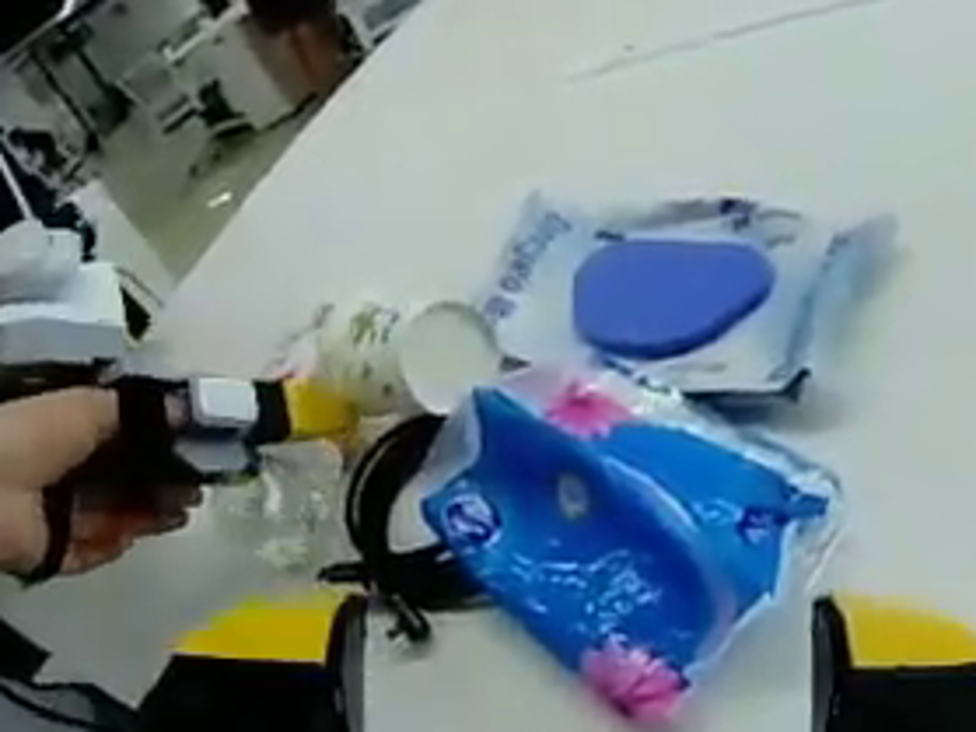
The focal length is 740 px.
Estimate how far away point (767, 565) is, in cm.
21.6
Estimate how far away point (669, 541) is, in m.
0.23
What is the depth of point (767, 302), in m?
0.33
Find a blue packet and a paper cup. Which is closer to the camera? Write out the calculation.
Blue packet: at (620, 520), depth ≈ 24.7 cm
Paper cup: at (386, 355), depth ≈ 32.2 cm
Compare the depths: 24.7 < 32.2
Closer to the camera: blue packet
